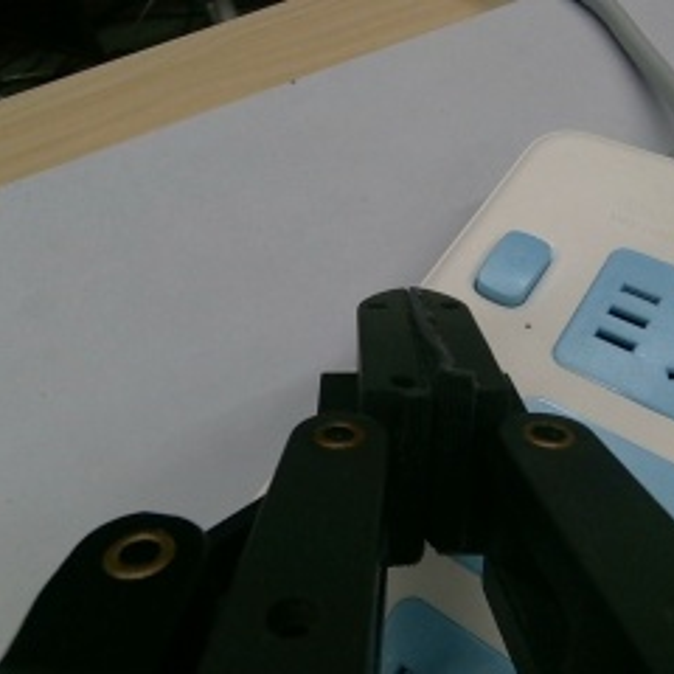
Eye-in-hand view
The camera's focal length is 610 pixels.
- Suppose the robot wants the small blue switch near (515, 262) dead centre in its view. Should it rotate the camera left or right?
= right
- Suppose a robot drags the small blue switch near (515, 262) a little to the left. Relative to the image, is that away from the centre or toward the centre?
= toward the centre
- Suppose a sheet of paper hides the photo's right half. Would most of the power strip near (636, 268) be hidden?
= yes
